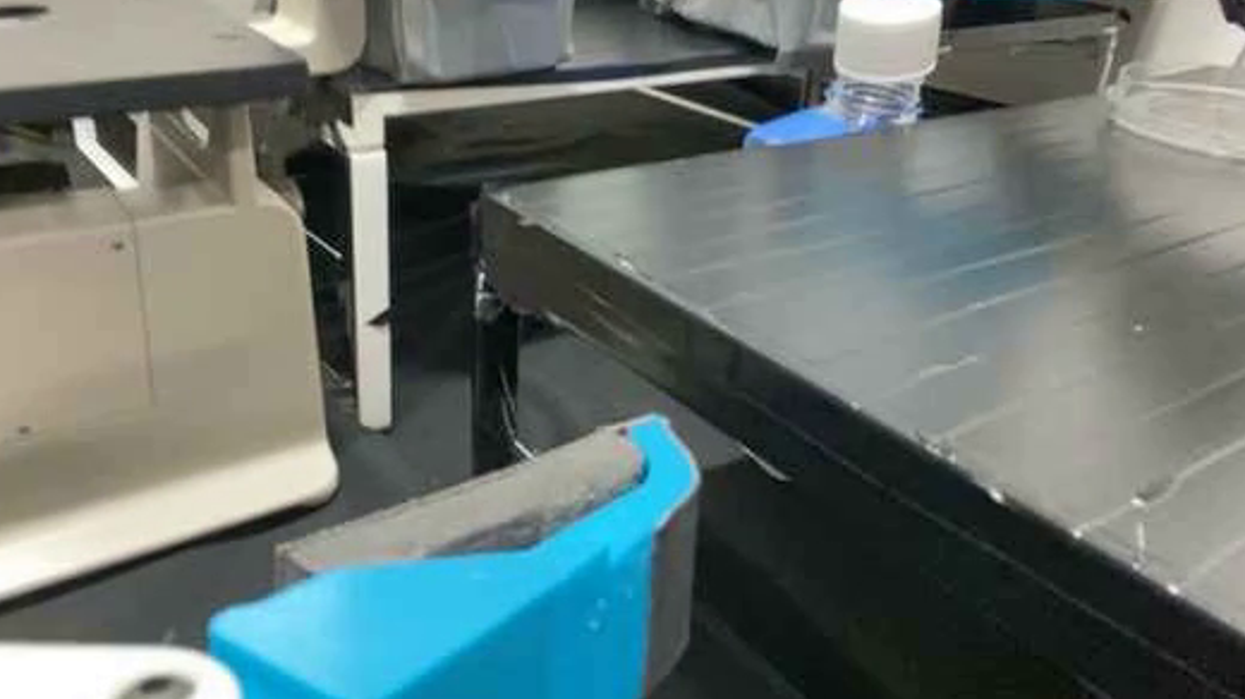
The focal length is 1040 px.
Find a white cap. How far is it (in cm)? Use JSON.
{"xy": [889, 34], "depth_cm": 40.4}
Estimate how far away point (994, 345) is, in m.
0.232
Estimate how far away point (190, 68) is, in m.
0.320
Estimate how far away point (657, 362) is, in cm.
25.6
